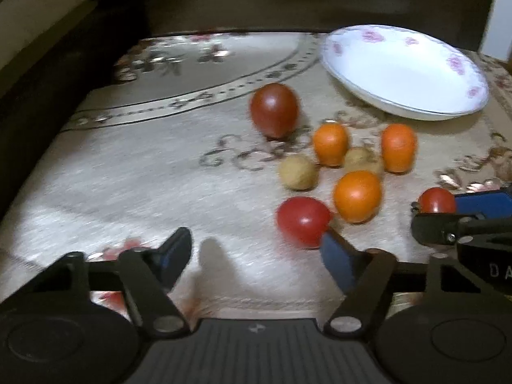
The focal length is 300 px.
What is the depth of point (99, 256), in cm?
16.6
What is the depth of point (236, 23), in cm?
36.3
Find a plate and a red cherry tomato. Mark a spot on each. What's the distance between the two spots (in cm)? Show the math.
Plate: at (403, 72), depth ~ 29.2 cm
Red cherry tomato: at (302, 218), depth ~ 16.1 cm
Gap in the image plane ~ 18.9 cm
Depth gap = 29.2 - 16.1 = 13.1 cm
Distance = sqrt(gap in the image plane**2 + depth gap**2) = sqrt(18.9**2 + 13.1**2) = 23.0 cm
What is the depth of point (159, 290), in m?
0.075
